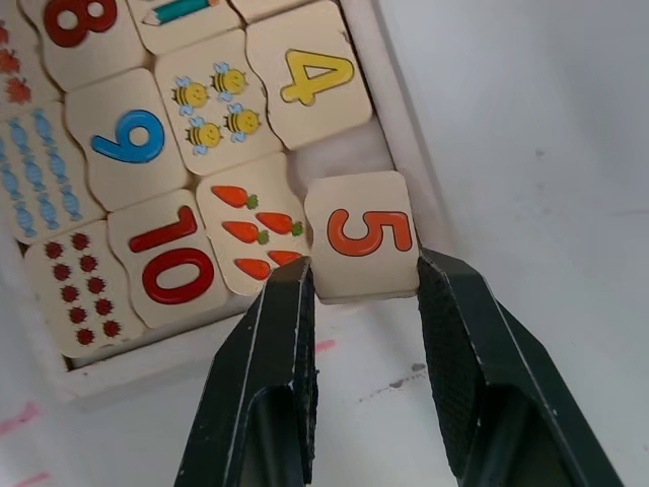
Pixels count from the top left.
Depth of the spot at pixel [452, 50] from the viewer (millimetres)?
about 109 mm
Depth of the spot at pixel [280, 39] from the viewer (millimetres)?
about 109 mm
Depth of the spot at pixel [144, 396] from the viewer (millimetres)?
about 124 mm
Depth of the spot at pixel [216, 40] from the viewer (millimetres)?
about 109 mm
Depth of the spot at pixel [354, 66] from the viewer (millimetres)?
about 109 mm
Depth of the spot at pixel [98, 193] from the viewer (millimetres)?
about 114 mm
